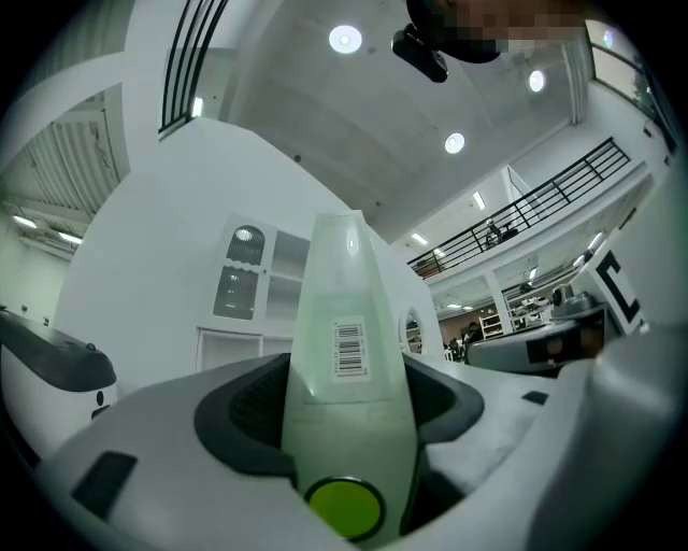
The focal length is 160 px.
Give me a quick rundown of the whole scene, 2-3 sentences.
A fisheye view from a gripper shows a translucent pale green item with a barcode label held up close between dark jaws. Behind it are white walls, a white cabinet with an arched glass door, and a high ceiling with round lights. An upper level with black railings runs along the right, with more equipment and shelving below it.

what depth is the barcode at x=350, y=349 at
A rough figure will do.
0.1 m

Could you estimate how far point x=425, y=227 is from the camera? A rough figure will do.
5.3 m

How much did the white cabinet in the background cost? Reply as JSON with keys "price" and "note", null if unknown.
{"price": null, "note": "can't tell the cabinet's price from a photo"}

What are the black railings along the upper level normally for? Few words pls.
Keeping people from falling off

